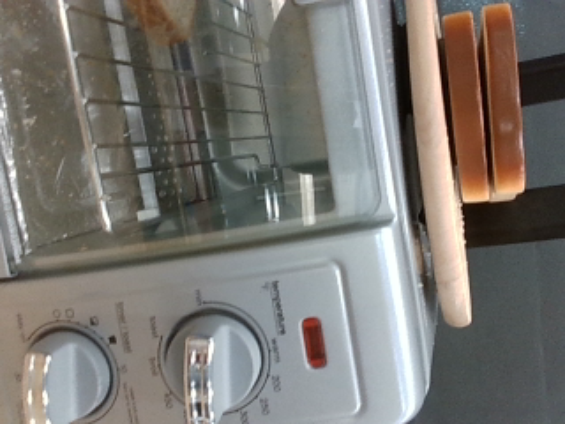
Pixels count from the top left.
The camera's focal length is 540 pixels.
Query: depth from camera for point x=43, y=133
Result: Point x=43, y=133 is at a depth of 9.3 in.
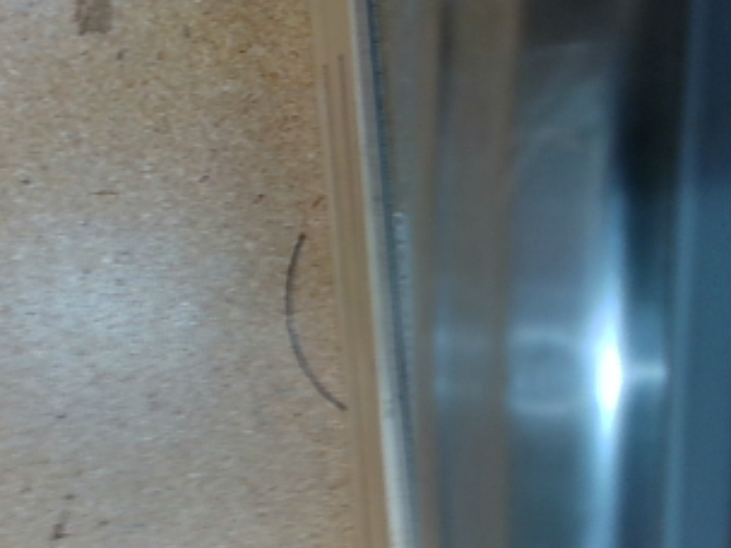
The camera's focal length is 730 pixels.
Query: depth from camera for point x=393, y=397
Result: Point x=393, y=397 is at a depth of 9.0 in.
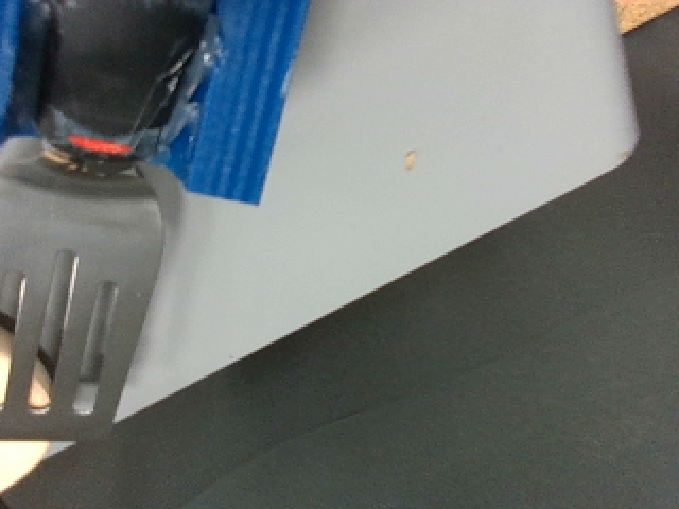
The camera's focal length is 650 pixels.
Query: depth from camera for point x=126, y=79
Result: Point x=126, y=79 is at a depth of 3.7 in.
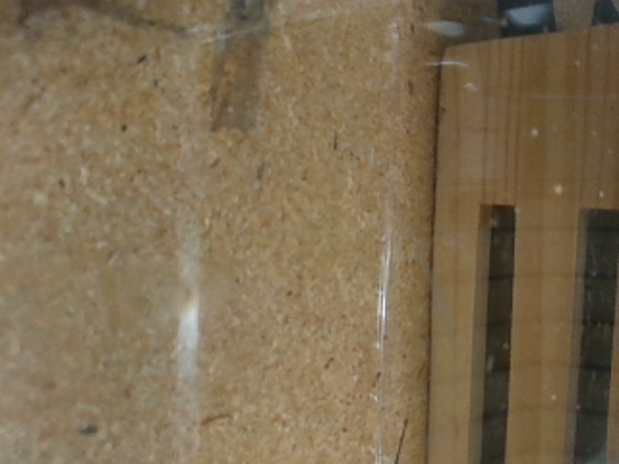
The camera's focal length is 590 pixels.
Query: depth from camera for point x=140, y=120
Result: Point x=140, y=120 is at a depth of 3.9 in.
